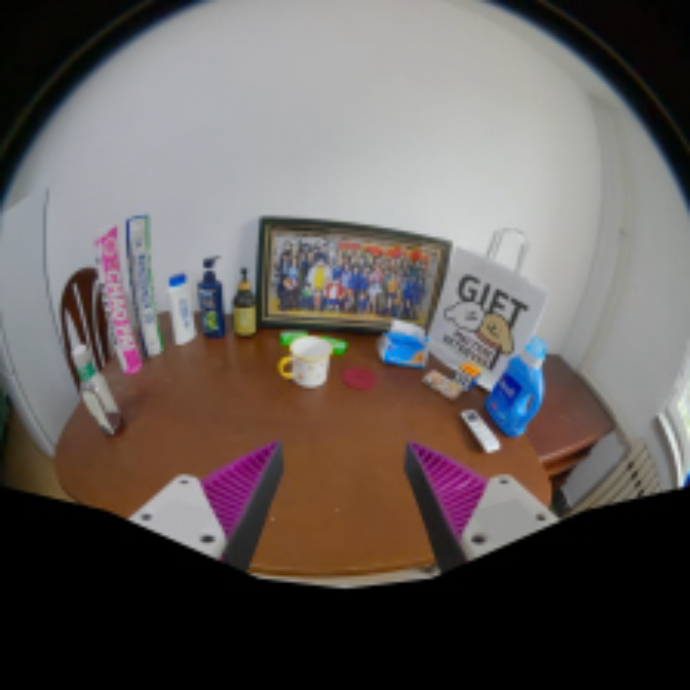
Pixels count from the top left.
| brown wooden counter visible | Y |
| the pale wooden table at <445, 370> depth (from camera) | not in this picture |
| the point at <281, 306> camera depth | 815 millimetres |
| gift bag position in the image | <494, 315> |
